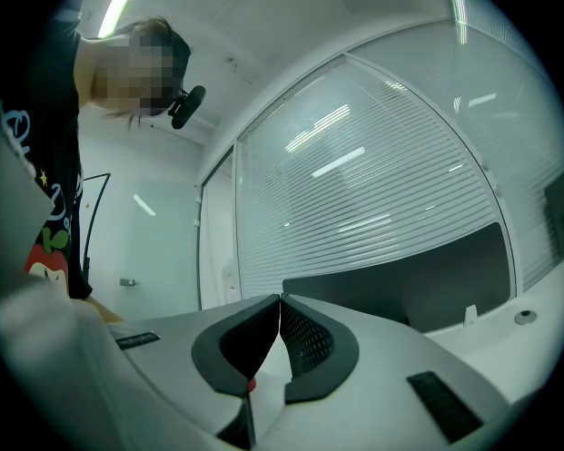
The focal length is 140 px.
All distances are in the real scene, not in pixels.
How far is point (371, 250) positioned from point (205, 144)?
9.019ft

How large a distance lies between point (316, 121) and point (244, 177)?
2.056 ft

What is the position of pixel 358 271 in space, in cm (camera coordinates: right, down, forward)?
(23.4, 14.2, 37.9)

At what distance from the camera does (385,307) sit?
306mm

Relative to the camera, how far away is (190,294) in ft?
4.02

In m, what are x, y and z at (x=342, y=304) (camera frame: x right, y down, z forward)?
(0.196, 0.255, 0.386)

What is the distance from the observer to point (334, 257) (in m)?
0.47

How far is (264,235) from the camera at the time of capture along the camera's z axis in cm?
72.8

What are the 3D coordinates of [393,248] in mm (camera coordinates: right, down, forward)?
(342, 70, 350)

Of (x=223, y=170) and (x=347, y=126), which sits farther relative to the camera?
(x=223, y=170)

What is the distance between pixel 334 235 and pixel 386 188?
0.25m

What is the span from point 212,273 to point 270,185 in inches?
49.51

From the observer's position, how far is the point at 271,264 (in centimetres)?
66.0

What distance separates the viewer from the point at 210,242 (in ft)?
4.94

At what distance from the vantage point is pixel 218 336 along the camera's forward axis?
0.157ft

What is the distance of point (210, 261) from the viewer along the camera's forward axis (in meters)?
1.46

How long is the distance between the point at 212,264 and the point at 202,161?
1.61 m

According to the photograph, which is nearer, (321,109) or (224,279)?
(321,109)

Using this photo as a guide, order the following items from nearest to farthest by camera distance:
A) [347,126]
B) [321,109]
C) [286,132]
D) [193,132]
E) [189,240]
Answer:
[347,126] < [321,109] < [286,132] < [189,240] < [193,132]

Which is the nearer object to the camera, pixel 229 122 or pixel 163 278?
pixel 163 278

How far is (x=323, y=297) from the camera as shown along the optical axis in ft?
1.42

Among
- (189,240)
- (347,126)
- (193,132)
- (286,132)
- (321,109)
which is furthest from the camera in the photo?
(193,132)

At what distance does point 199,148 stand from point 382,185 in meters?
2.68
